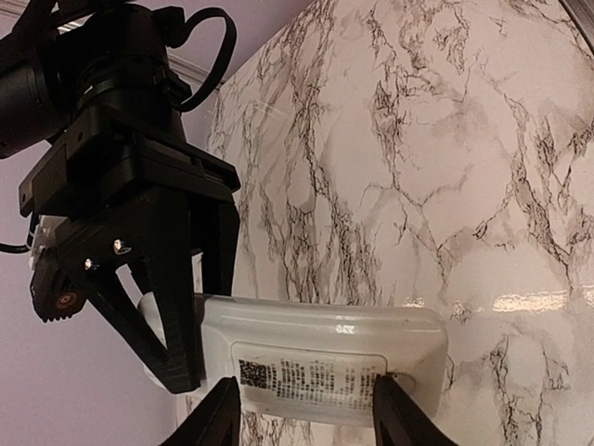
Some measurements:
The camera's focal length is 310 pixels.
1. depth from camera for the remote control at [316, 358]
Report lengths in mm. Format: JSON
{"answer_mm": 99}
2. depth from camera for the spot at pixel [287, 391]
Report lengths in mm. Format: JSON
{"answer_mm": 102}
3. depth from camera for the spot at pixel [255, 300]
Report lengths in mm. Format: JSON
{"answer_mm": 118}
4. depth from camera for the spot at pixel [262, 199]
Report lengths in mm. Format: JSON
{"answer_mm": 442}
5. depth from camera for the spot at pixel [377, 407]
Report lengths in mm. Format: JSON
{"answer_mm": 86}
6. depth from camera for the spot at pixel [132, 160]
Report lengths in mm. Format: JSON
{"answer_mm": 92}
